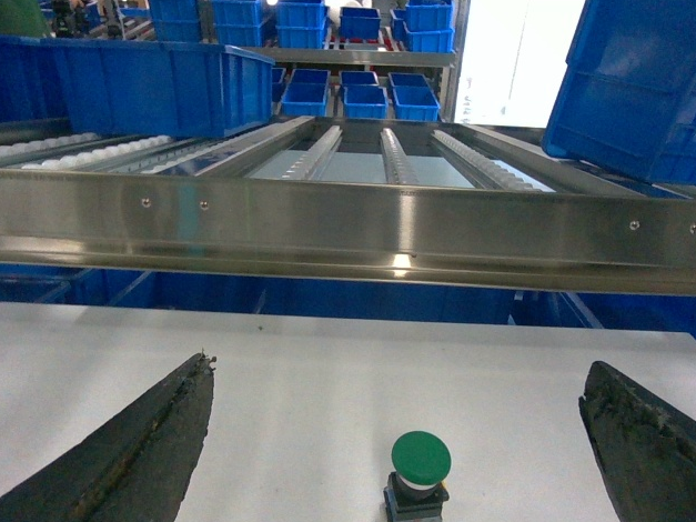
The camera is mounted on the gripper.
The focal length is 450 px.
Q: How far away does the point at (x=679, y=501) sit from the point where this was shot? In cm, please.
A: 7.2 cm from the camera.
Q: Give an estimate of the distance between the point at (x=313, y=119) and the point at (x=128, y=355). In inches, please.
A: They're about 35.6 in apart.
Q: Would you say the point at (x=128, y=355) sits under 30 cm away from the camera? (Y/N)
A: N.
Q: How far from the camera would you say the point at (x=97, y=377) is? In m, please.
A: Depth: 0.430 m.
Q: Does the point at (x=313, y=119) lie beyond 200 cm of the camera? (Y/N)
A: N.
